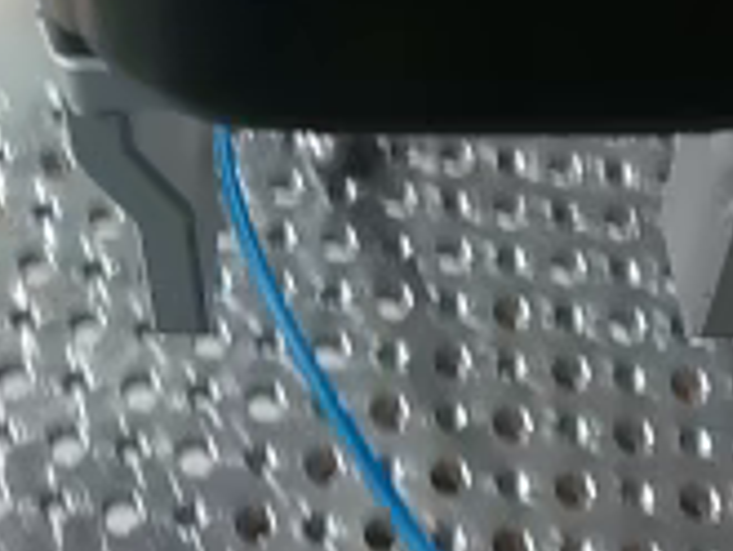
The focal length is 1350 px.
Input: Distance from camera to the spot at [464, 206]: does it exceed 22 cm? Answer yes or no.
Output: Yes
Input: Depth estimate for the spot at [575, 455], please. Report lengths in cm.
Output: About 31 cm
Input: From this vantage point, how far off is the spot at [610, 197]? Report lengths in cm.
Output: About 34 cm
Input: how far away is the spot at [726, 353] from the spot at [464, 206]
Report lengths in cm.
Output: About 7 cm
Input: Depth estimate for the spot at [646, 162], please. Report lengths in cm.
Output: About 35 cm
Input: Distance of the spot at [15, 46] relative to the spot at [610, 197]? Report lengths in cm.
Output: About 16 cm
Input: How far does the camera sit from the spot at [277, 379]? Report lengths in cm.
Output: About 31 cm
